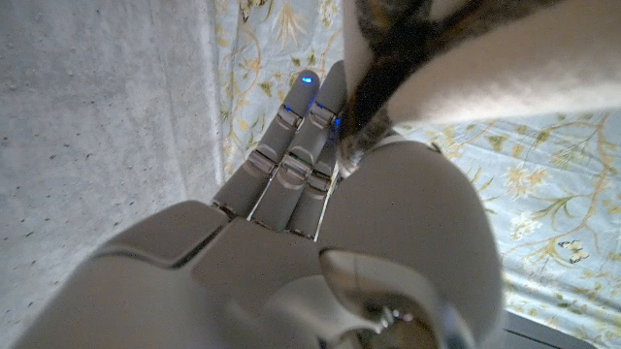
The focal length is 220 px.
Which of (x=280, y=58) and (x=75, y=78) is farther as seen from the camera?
(x=280, y=58)

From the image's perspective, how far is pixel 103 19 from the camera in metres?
0.437

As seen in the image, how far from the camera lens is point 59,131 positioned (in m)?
0.413

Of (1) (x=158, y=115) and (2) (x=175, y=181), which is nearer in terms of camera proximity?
(1) (x=158, y=115)

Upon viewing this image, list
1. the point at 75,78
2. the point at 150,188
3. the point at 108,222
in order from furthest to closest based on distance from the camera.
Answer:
the point at 150,188
the point at 108,222
the point at 75,78

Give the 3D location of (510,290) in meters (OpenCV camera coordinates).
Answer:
(0.682, 0.348, 0.749)

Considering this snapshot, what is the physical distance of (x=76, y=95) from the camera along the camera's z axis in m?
0.424

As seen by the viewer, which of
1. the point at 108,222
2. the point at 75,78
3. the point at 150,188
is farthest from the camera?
the point at 150,188

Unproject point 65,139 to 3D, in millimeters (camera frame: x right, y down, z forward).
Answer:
(-490, -78, 424)

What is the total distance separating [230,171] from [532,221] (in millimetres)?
1037

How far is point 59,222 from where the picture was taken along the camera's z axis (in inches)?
17.60

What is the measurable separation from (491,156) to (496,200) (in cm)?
13.3

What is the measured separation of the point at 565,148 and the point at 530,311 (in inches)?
21.98

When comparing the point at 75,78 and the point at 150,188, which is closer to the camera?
the point at 75,78

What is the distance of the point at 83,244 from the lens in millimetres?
501

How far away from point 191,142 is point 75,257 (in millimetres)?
398

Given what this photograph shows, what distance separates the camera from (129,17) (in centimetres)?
48.0

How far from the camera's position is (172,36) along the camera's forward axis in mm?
583

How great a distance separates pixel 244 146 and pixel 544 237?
3.331 ft

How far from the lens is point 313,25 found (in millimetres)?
587

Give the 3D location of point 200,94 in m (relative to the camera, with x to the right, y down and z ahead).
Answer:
(-0.385, -0.273, 0.727)

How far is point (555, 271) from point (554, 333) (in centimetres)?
26.8

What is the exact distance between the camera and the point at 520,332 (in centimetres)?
80.4
